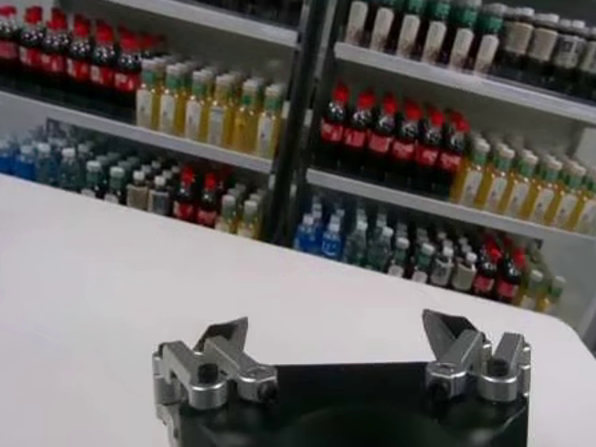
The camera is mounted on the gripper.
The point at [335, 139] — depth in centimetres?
approximately 127 cm
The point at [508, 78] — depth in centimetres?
approximately 120 cm
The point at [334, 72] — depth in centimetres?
approximately 123 cm
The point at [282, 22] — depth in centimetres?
approximately 124 cm
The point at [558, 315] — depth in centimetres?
approximately 133 cm
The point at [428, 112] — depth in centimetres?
approximately 133 cm
